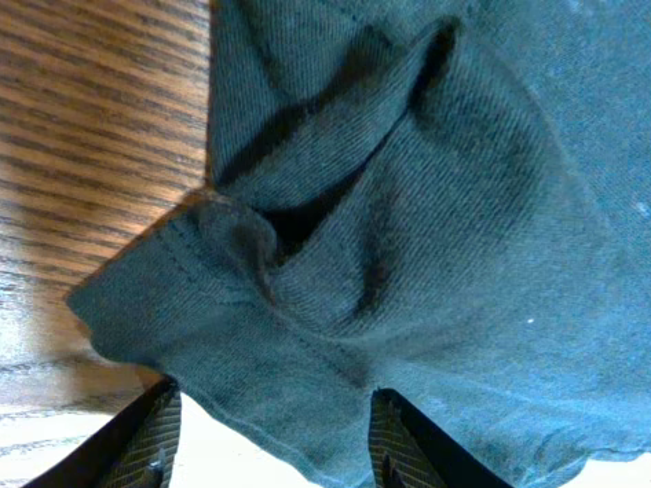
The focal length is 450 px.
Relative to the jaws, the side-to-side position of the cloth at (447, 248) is 3.3 cm to the right.
